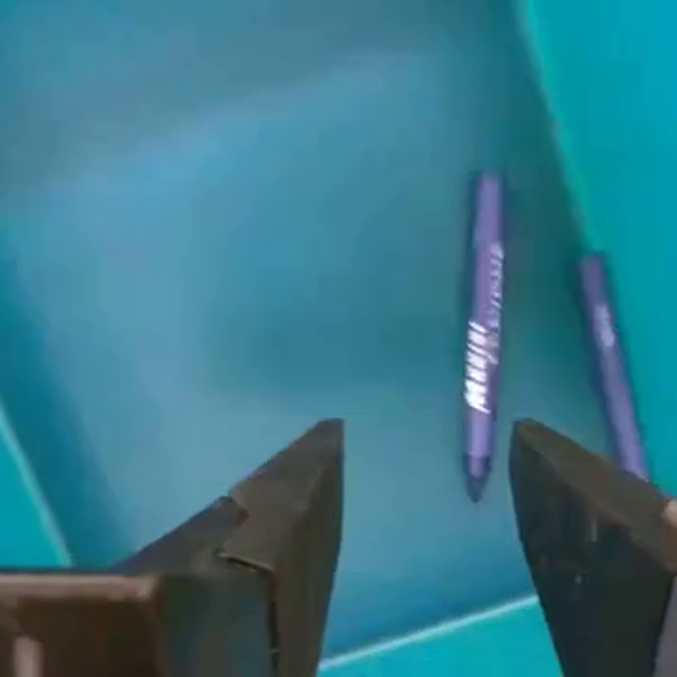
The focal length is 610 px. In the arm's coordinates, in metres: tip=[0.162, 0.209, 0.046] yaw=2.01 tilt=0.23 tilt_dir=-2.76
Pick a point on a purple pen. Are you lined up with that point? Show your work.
Purple pen: at (482, 328)
Spot straight below the gripper: (416, 385)
Gap right in the image ≈ 0.017 m
Gap up in the image ≈ 0.017 m
Image right, in the arm's axes = (cos(yaw), sin(yaw)) = (cos(2.01), sin(2.01)) = (-0.425, 0.905)
Image up, in the arm's axes = (-sin(yaw), cos(yaw)) = (-0.905, -0.425)
Move = gap right × image right + gap up × image up = 0.017 × (-0.425, 0.905) + 0.017 × (-0.905, -0.425) = (-0.023, 0.008) m
Target = tip + move = (0.162, 0.209) + (-0.023, 0.008) = (0.139, 0.217) m
Length of the move = √((-0.023)² + 0.008²) = 0.024 m
Lined up (within 0.02 m)? 0.024 ≥ 0.02, so no
